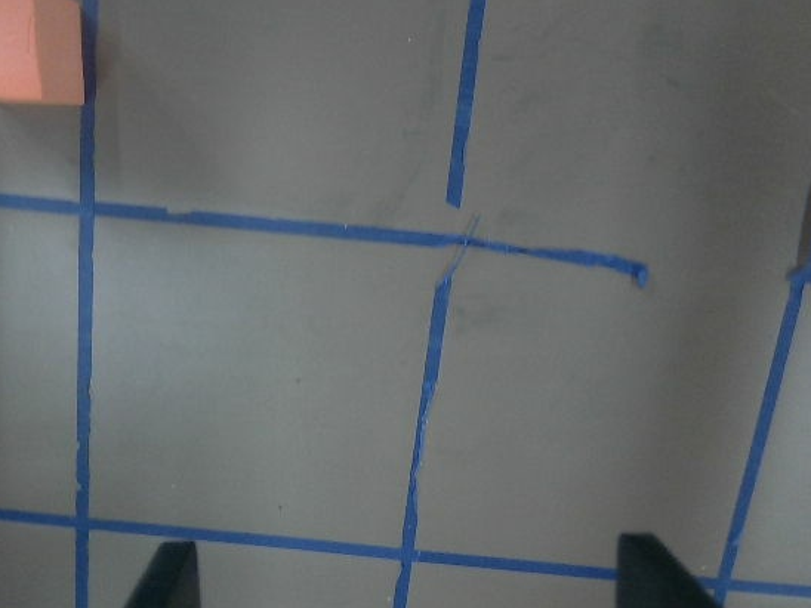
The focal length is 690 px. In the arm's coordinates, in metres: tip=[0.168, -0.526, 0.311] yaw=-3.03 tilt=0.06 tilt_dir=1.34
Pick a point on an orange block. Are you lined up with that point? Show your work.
Orange block: at (9, 34)
Where the gripper would land: (381, 318)
Offset right in the picture: about -0.207 m
Offset up in the picture: about 0.177 m
Picture right, in the arm's axes = (cos(yaw), sin(yaw)) = (cos(-3.03), sin(-3.03)) = (-0.994, -0.111)
Picture up, in the arm's axes = (-sin(yaw), cos(yaw)) = (0.111, -0.994)
Move = offset right * picture right + offset up * picture up = -0.207 * (-0.994, -0.111) + 0.177 * (0.111, -0.994) = (0.225, -0.153) m
Target = tip + move = (0.168, -0.526) + (0.225, -0.153) = (0.393, -0.679) m
Length of the move = sqrt(0.225^2 + (-0.153)^2) = 0.272 m
Lined up (within 0.02 m)? 0.272 >= 0.02, so no
